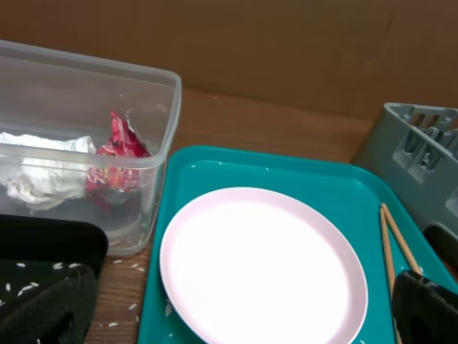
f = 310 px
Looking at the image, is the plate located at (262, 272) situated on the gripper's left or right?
It's right for the plate located at (262, 272).
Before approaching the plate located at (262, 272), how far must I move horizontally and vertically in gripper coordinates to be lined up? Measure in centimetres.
Move 1.6cm to the right and 13.5cm down.
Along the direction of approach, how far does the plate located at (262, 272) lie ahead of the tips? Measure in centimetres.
About 14.4cm along the axis.
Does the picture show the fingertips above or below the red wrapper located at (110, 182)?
In the picture, the fingertips are below the red wrapper located at (110, 182).
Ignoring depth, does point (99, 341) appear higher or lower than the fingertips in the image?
In the image, point (99, 341) appears lower than the fingertips.
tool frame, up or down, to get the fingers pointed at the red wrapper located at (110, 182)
It's down in the gripper's frame.
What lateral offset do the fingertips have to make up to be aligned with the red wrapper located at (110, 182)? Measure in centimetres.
9.9cm to the left, more or less.
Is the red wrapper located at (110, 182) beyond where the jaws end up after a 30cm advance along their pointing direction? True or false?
False.
